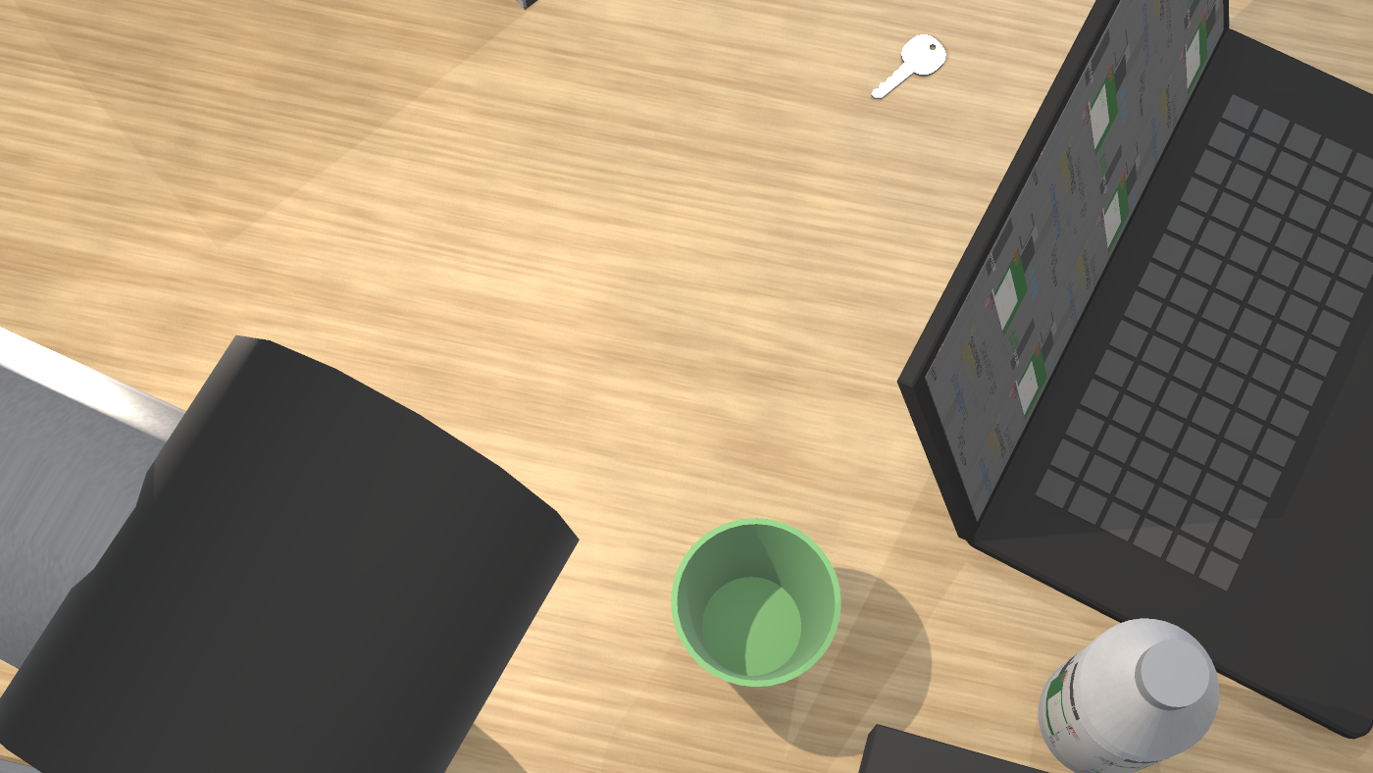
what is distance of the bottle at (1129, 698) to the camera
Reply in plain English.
Close to 87.7 centimeters.
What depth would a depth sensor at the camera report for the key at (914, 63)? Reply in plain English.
Estimated at 111.4 centimeters.
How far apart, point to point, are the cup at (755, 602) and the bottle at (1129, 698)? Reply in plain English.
Approximately 22.4 centimeters.
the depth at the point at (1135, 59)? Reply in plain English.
Roughly 96.1 centimeters from the viewpoint.
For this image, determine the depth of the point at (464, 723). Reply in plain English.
42.2 centimeters.
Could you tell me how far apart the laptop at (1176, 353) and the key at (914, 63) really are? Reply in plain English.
About 22.4 centimeters apart.
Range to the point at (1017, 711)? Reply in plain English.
Its depth is about 101.4 centimeters.
